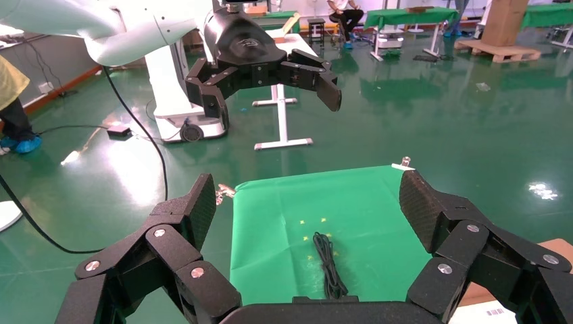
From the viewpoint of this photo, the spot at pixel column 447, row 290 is 0.074 meters away.
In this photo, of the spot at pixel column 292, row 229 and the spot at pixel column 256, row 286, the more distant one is the spot at pixel column 292, row 229.
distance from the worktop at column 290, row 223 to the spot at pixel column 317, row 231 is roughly 0.081 meters
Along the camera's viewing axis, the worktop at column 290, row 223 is 0.804 meters out.
